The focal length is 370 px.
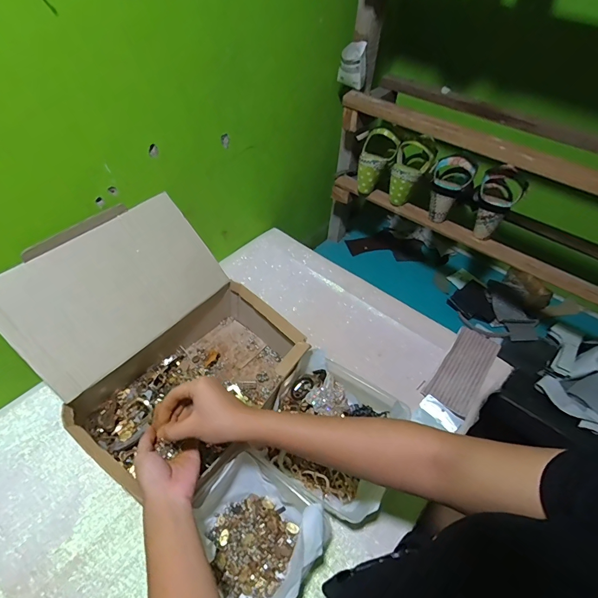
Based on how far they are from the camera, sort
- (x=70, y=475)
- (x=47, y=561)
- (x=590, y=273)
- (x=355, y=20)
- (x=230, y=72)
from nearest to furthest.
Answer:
(x=47, y=561) < (x=70, y=475) < (x=230, y=72) < (x=355, y=20) < (x=590, y=273)

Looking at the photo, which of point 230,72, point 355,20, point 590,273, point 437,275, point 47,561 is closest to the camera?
point 47,561

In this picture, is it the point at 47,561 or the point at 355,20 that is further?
the point at 355,20

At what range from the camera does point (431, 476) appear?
0.352m

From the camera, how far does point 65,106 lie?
1.535ft

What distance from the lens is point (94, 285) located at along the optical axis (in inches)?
22.41

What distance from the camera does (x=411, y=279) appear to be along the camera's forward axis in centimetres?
110.7

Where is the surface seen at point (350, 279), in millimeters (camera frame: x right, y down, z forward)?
(115, -45, 839)

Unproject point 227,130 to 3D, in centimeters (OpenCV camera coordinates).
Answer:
(-13.5, -32.0, 70.7)

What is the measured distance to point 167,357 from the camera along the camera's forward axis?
66.4cm

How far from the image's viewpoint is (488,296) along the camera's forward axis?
1.014m

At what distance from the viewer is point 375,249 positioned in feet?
3.763

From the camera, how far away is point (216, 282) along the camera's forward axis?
0.663m

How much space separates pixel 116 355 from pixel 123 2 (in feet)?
1.533

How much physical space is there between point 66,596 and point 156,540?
0.212 m

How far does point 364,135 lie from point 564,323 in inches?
27.64

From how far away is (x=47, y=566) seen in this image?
478 millimetres

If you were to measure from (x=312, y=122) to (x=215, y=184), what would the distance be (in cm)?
32.3

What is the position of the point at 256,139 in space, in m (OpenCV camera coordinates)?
(-0.090, -0.338, 0.788)

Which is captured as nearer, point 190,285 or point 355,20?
point 190,285

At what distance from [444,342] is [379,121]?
48.6 cm

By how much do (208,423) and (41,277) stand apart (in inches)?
13.29

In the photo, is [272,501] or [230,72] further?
[230,72]
